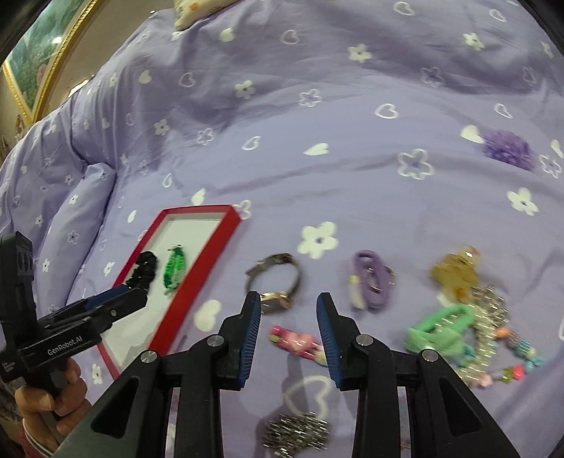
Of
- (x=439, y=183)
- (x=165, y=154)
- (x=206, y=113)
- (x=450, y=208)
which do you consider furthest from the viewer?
(x=165, y=154)

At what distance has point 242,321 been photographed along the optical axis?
0.09 meters

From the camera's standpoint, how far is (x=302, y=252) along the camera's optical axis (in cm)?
22.7

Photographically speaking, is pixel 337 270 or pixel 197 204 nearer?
pixel 337 270

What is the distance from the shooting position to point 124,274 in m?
0.34

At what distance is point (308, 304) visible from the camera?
18.9 centimetres

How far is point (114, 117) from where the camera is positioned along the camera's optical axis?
1.557ft

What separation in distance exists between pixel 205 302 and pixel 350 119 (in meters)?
0.34

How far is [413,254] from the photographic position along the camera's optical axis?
17.3 centimetres

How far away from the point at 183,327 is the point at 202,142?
397 millimetres

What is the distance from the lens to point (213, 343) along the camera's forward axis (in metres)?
0.07

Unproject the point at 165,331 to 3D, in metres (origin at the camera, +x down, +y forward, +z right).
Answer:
(0.113, 0.210, -0.131)

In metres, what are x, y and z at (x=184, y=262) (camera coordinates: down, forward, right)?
(0.046, 0.301, -0.140)

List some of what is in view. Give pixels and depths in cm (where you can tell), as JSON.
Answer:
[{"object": "pink clip", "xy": [296, 342], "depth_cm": 16.0}, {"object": "gold translucent ornament", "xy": [456, 270], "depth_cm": 12.8}, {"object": "purple pompom", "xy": [507, 149]}, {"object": "watch", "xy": [276, 281], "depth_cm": 21.9}, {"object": "purple bow clip", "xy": [370, 277], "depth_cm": 16.5}, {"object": "green clip", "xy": [439, 329], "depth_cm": 11.1}]

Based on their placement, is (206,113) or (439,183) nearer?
(439,183)

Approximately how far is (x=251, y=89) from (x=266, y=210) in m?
0.29

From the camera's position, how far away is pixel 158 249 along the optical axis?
370 mm

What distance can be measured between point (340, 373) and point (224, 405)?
0.493 feet
